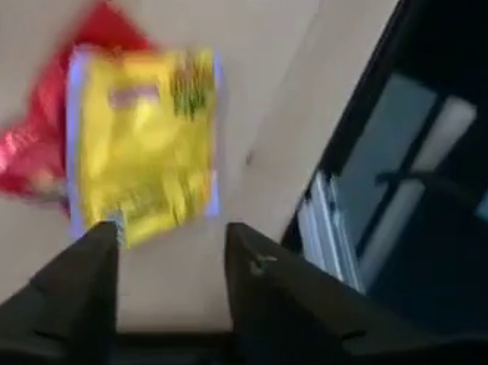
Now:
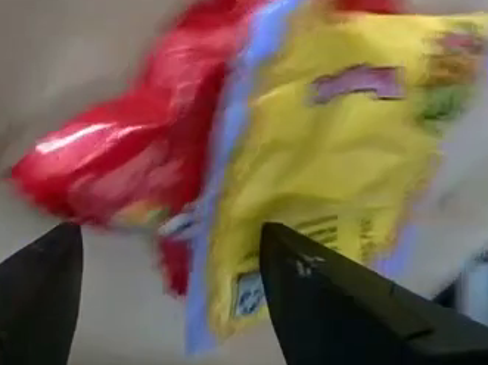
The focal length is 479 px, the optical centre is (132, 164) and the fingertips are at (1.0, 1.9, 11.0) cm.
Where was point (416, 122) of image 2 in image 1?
[175, 114]
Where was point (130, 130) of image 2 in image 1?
[28, 135]
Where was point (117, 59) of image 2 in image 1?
[12, 99]
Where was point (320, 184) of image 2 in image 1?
[136, 155]
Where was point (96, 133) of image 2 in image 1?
[10, 139]
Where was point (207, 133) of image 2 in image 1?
[68, 130]
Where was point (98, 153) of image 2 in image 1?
[13, 149]
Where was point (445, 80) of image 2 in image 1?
[179, 87]
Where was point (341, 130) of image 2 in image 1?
[136, 123]
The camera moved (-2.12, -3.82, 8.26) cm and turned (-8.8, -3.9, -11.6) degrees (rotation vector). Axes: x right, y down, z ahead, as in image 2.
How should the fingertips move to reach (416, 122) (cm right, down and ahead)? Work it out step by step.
In image 1: (175, 114)
Lens distortion: small
With the camera's turn undone = (175, 114) rotated by (8.8, 3.9, 11.6) degrees = (227, 51)
Shift in x = 227 − 416 = -189 px
Pixels from centre = 227 − 132 = 95 px
Depth = (focal length × move right − pixels from centre × move ahead) / shift = (479 × (-2.12) − 95 × 8.26) / (-189) = (-1015.48 − 784.7) / (-189) = -1800.18 / (-189) = 9.5 cm
Right of the camera = (x − centre x) × depth / focal length = (416 − 132) × 9.5 / 479 = 5.6 cm
Down from the camera = (y − centre y) × depth / focal length = (122 − 164) × 9.5 / 479 = -0.8 cm
Offset = (right, down, depth) − fingertips = (5.6, -0.8, 9.5) − (1.0, 1.9, 11.0) = (4.6, -2.7, -1.5) cm
If I closed now, would that point be between the fingertips? no
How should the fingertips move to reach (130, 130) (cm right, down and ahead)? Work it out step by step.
In image 1: (28, 135)
Lens distortion: small
With the camera's turn undone = (28, 135) rotated by (8.8, 3.9, 11.6) degrees = (75, 44)
Shift in y = 44 − 130 = -86 px
Pixels from centre = 44 − 164 = -120 px
Depth = (focal length × move down − pixels from centre × move ahead) / shift = (479 × (-3.82) − (-120) × 8.26) / (-86) = (-1829.78 − (-991.2)) / (-86) = -838.58 / (-86) = 9.8 cm
Right of the camera = (x − centre x) × depth / focal length = (130 − 132) × 9.8 / 479 = 0.0 cm
Down from the camera = (y − centre y) × depth / focal length = (130 − 164) × 9.8 / 479 = -0.7 cm
Offset = (right, down, depth) − fingertips = (0.0, -0.7, 9.8) − (1.0, 1.9, 11.0) = (-1.0, -2.6, -1.2) cm
If I closed now, would that point be between the fingertips? no
